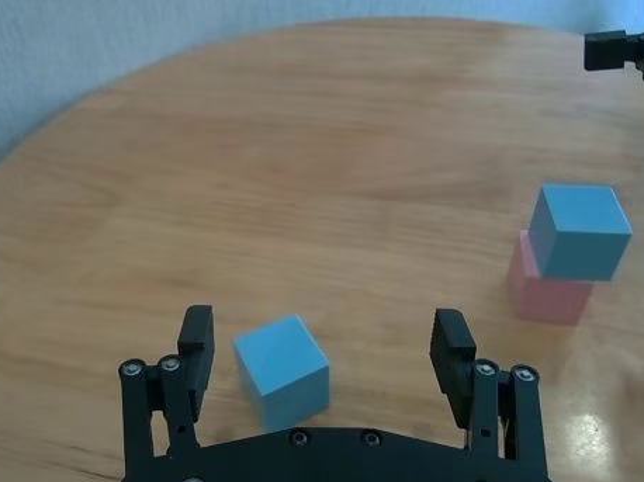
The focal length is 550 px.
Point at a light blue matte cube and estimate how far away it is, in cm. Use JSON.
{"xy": [284, 367], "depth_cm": 21.5}
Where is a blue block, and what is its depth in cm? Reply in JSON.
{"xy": [581, 231], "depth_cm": 22.5}
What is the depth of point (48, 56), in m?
0.446
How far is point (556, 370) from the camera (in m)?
0.241
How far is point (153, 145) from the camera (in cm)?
40.7
